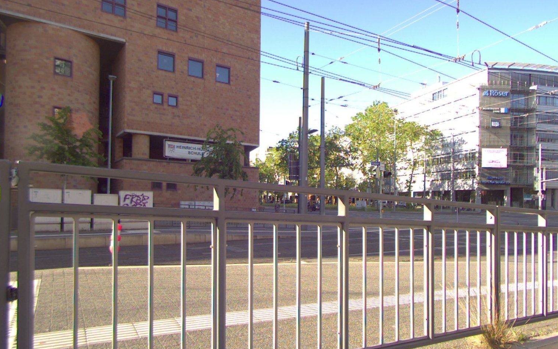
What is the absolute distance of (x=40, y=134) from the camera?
20.2 meters

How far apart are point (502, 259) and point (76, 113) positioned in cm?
2750

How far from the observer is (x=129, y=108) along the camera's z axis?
1112 inches

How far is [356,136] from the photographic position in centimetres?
6286

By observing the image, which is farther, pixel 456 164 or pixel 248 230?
pixel 456 164

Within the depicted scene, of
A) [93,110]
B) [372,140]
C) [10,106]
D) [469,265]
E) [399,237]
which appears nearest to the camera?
[469,265]

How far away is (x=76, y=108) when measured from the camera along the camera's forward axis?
2645cm

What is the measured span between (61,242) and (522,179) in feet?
248

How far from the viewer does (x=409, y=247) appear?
10645mm

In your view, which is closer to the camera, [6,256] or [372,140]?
[6,256]

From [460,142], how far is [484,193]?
11228 mm

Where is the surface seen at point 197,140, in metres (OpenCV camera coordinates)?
(-7.07, -2.84, 31.50)

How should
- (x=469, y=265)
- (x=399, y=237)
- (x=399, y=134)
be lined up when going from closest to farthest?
(x=469, y=265)
(x=399, y=237)
(x=399, y=134)

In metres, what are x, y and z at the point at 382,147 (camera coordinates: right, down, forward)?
(18.18, -4.54, 64.93)

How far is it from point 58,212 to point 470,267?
12338mm

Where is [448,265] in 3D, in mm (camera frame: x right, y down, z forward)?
(2934, 1509, 6281)

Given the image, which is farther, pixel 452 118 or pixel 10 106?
pixel 452 118

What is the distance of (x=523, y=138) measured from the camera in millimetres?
66679

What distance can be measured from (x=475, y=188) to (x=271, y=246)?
220ft

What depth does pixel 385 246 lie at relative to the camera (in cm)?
1067

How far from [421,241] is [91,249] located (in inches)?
399

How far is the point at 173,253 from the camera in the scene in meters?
8.83

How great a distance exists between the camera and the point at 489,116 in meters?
66.2
